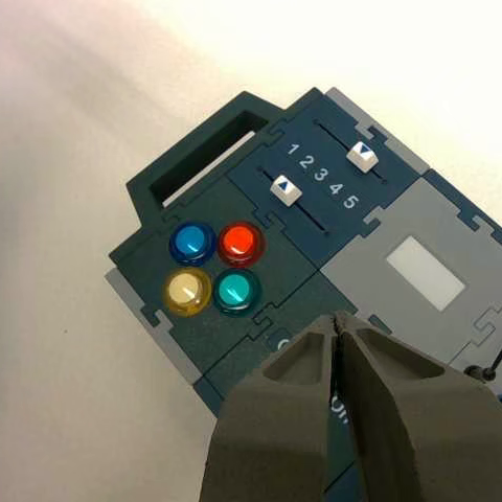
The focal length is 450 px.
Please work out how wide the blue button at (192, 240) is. About 2.9 centimetres, judging by the image.
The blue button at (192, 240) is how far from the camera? It's about 29.7 centimetres away.
